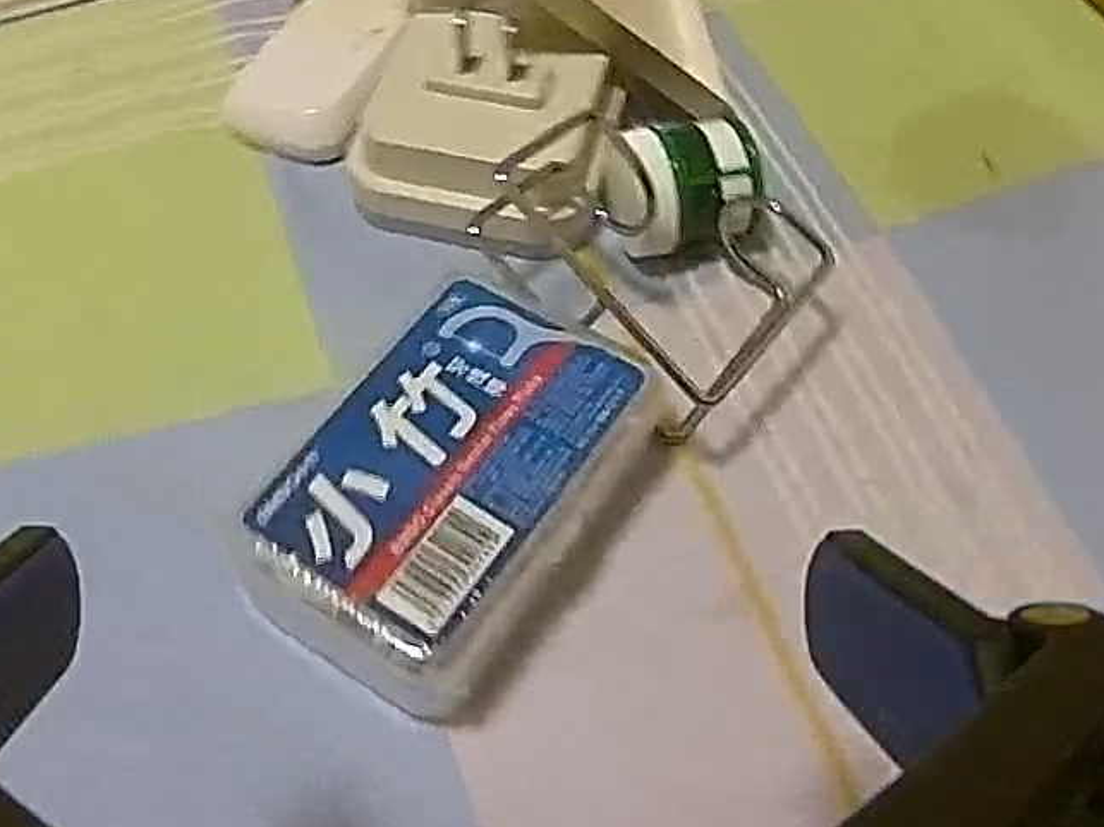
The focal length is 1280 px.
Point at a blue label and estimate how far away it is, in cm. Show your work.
Pixel: (447, 500)
Edges: (360, 384), (540, 522)
Apparent span = √((540 - 360)² + (522 - 384)²) = 227 px
Real span ≈ 4.7 cm
Depth = focal length × real span / apparent span = 1280 × 4.7 / 227 = 26.5 cm
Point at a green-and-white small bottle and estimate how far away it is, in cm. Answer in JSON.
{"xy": [687, 174], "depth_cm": 30.1}
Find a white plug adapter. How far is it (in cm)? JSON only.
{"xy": [464, 122], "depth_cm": 31.7}
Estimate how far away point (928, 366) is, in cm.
29.4
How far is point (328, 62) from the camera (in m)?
0.354
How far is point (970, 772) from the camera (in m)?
0.072
